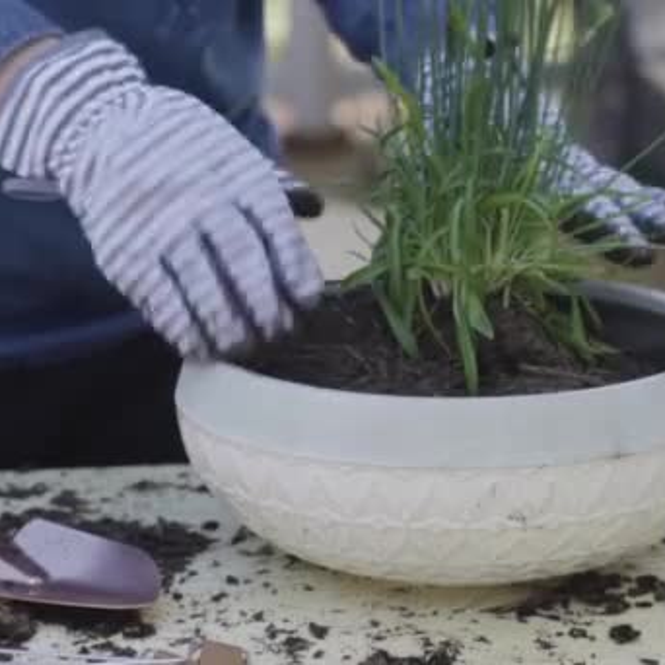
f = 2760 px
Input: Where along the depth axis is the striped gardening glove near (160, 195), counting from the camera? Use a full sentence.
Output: The distance between the camera and the striped gardening glove near (160, 195) comes out to 1.65 meters.
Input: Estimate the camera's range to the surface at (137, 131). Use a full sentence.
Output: The distance from the camera to the surface at (137, 131) is 1.66 meters.
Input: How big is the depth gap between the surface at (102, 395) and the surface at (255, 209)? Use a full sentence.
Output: Seen from the camera, the surface at (102, 395) lies further off than the surface at (255, 209) by about 0.57 meters.
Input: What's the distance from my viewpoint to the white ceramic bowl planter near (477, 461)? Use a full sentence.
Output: The white ceramic bowl planter near (477, 461) sits 1.59 meters from the camera.
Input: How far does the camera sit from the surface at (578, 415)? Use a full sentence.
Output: In camera coordinates, the surface at (578, 415) has a depth of 1.60 meters.
